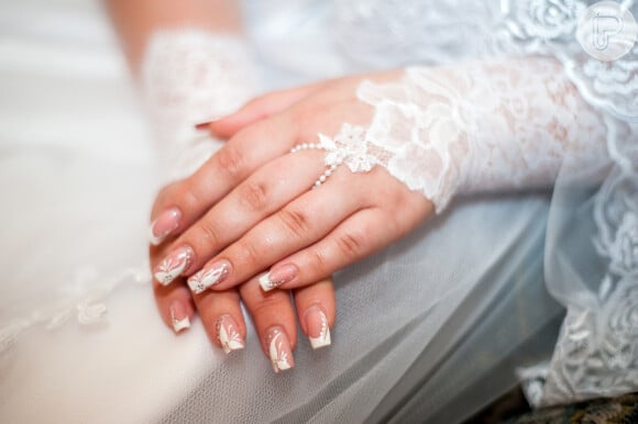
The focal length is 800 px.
The camera sees the lace glove at (473,127) at a depth of 0.371 m.
